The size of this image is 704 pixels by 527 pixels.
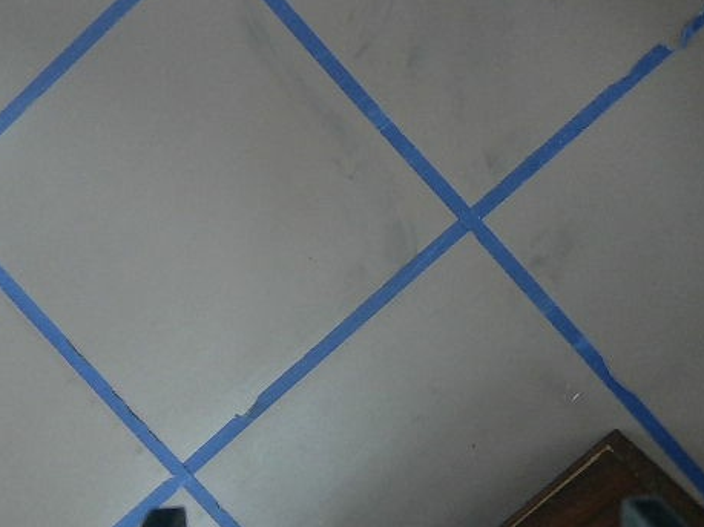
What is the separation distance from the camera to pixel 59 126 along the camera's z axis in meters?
0.44

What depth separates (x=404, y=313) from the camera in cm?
44.2

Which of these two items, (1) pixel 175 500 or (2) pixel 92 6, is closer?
(2) pixel 92 6

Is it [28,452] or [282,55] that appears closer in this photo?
[282,55]

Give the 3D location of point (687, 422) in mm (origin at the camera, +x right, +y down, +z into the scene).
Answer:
(209, 99, 442)

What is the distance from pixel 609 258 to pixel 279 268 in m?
0.20

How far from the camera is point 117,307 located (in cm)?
44.8

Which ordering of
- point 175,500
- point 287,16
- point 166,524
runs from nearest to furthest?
point 166,524
point 287,16
point 175,500

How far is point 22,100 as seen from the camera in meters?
0.44

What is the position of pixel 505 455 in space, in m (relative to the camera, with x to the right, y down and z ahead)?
(0.097, 0.121, 0.448)

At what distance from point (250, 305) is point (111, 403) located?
4.36 inches

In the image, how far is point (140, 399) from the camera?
0.45 meters

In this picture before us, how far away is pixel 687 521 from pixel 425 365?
17.0cm

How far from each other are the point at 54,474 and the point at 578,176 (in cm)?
38.2

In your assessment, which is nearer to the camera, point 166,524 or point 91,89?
point 166,524

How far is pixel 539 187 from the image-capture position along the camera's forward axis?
16.99 inches

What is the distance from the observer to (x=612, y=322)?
17.24 inches

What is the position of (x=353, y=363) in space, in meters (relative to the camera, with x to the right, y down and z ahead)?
(0.001, 0.063, 0.446)

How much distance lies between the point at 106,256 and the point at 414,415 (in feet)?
0.71

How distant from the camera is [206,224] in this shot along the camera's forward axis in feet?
1.45

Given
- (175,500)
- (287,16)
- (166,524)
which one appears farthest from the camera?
(175,500)

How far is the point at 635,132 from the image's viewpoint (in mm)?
426

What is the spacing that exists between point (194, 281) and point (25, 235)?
4.35 inches
